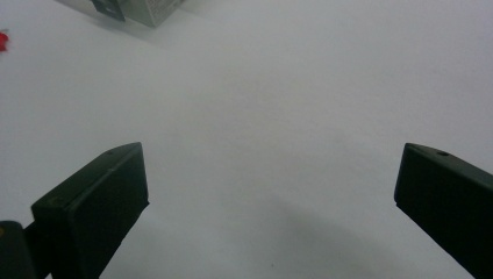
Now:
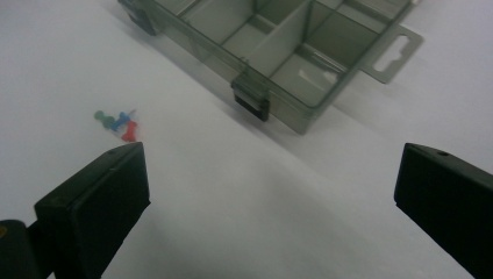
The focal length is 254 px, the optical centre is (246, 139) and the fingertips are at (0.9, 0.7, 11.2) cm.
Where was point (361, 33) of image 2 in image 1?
out of view
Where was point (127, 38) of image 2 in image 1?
out of view
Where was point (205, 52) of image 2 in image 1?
out of view
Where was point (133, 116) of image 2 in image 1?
[5, 33]
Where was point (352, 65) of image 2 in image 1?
out of view
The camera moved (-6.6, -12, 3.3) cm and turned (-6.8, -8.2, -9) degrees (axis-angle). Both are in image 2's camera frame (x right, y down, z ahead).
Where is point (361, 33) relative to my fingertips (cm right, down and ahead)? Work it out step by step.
Same point in image 1: out of view, so can't triangulate
Depth ≈ 15.0 cm
Right of the camera = (x - centre x) * depth / focal length = (361 - 246) * 15.0 / 254 = 6.8 cm
Down from the camera = (y - centre y) * depth / focal length = (33 - 139) * 15.0 / 254 = -6.3 cm
From the fingertips = (right, down, depth) - fingertips = (6.8, -6.3, 15.0) - (0.9, 0.7, 11.2) = (5.9, -7.0, 3.8) cm
Between the fingers? no
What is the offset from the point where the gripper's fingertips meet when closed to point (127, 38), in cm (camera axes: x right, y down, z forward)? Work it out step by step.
Same point in image 1: out of view, so can't triangulate
Depth ≈ 20.8 cm
Right of the camera = (x - centre x) * depth / focal length = (127 - 246) * 20.8 / 254 = -9.7 cm
Down from the camera = (y - centre y) * depth / focal length = (38 - 139) * 20.8 / 254 = -8.3 cm
From the fingertips = (right, down, depth) - fingertips = (-9.7, -8.3, 20.8) - (0.9, 0.7, 11.2) = (-10.6, -9.0, 9.6) cm
Between the fingers? no
